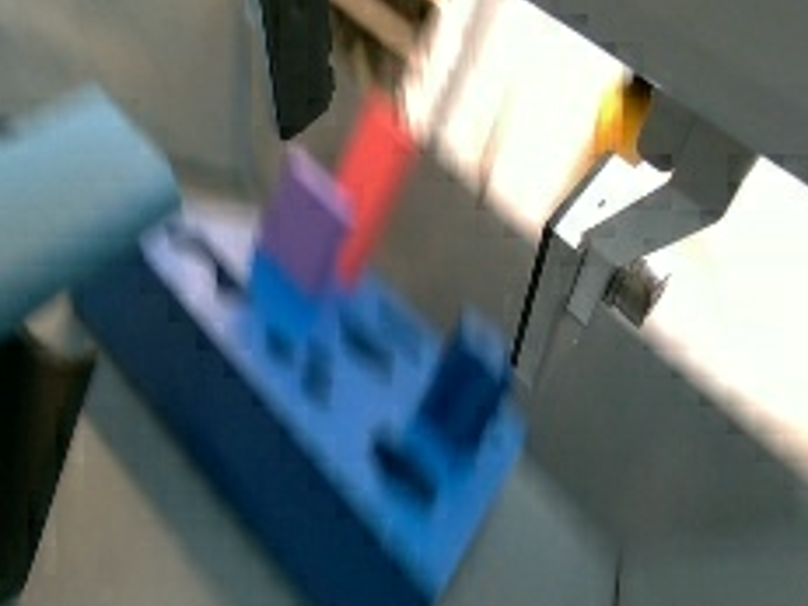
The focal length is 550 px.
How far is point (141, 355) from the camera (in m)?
0.283
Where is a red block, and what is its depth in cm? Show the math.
Location: (376, 169)
Endpoints: (336, 178), (394, 203)
Span in pixels = √((394 - 336)² + (203 - 178)²) = 63 px
Physical span ≈ 4.7 cm
Distance = focal length · physical span / span in pixels = 550 · 4.7 / 63 = 41.0 cm
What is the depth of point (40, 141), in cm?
18.8
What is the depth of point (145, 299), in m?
0.280
